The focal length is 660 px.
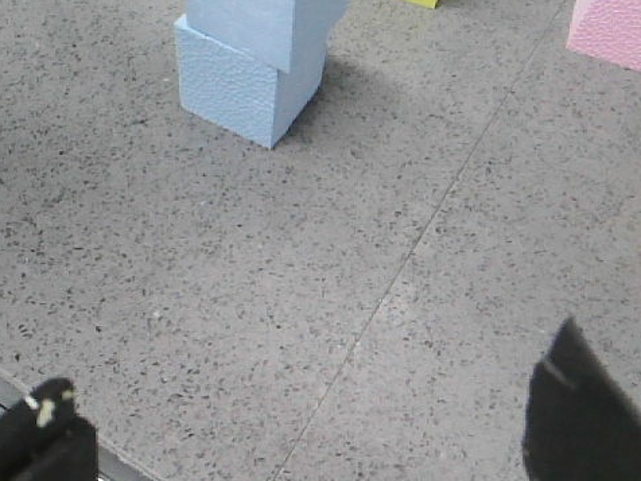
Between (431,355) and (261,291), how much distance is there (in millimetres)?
84

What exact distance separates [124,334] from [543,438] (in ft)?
0.733

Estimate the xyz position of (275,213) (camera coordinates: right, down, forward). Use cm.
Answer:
(-2.3, -1.4, 34.3)

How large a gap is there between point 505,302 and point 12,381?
0.751 feet

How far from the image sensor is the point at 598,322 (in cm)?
33.0

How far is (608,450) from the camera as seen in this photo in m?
0.090

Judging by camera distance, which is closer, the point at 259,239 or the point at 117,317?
the point at 117,317

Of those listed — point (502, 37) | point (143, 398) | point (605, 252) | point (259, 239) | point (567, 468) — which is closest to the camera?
point (567, 468)

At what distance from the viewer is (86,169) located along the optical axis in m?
0.344

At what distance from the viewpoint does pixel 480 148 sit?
0.386m

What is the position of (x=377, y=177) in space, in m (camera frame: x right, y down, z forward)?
(0.031, -0.035, 0.365)

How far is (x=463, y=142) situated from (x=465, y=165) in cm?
1.7

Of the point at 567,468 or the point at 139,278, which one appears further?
the point at 139,278

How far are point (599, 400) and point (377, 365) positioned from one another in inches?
8.17

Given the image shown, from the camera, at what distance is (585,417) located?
0.316 ft

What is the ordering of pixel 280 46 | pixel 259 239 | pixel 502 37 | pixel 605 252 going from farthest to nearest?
pixel 502 37 → pixel 605 252 → pixel 259 239 → pixel 280 46

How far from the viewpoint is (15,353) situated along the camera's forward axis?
28.4 cm

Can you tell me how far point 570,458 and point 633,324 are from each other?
0.259 meters

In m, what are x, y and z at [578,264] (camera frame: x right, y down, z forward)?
(0.132, 0.012, 0.348)

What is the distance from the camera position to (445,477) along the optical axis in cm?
27.9

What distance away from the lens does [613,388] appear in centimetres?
10.3

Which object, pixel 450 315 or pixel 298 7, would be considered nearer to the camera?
pixel 298 7

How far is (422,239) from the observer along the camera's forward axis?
34.5cm
